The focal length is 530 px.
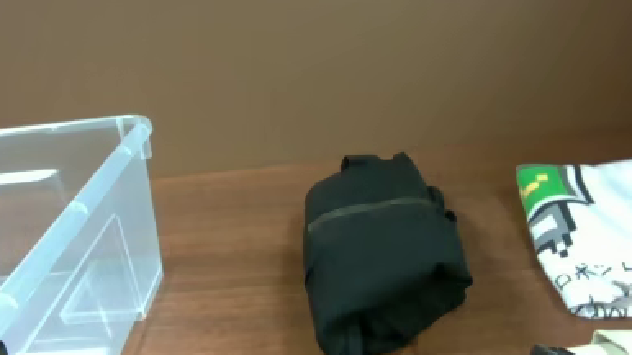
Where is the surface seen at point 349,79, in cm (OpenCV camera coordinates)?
(3.6, -10.9, 59.3)

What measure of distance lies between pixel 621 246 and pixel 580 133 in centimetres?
27.4

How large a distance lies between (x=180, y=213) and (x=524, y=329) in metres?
0.344

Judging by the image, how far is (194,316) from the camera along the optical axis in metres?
0.399

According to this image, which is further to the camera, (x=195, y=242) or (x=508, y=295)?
(x=195, y=242)

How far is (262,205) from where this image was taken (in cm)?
54.6

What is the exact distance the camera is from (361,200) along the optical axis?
0.426 meters

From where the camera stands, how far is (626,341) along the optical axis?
258 mm

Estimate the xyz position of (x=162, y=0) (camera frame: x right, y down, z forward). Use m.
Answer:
(-0.160, -0.185, 0.544)

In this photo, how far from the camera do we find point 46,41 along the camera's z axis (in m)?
0.559

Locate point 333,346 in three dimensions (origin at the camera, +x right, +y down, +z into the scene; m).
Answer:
(0.010, 0.102, 0.323)

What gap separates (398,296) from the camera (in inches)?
12.63

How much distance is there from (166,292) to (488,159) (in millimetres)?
367

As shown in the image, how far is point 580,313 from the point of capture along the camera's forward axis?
1.180 feet

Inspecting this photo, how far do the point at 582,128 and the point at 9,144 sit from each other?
600mm

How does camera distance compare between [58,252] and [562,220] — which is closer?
[58,252]

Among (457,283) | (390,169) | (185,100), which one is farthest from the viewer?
(185,100)

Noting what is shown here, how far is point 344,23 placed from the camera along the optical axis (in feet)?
1.849

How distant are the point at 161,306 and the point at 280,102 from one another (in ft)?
0.915

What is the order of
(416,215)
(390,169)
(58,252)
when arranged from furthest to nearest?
(390,169)
(416,215)
(58,252)

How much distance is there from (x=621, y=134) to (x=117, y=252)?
1.803 feet

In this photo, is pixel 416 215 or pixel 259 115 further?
pixel 259 115

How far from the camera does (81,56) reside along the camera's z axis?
1.863 feet
